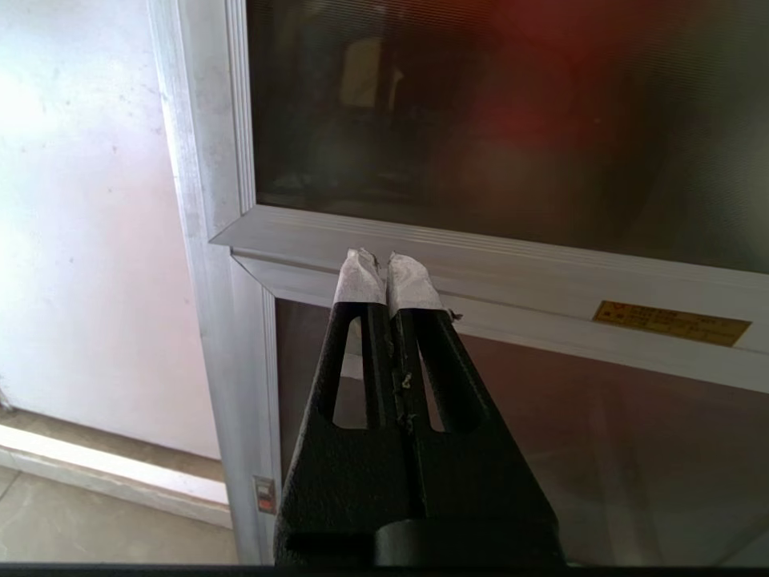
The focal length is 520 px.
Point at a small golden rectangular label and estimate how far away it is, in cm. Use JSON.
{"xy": [672, 321], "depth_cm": 31.9}
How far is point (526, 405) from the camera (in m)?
0.398
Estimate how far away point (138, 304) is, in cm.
77.2
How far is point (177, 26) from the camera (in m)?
0.271
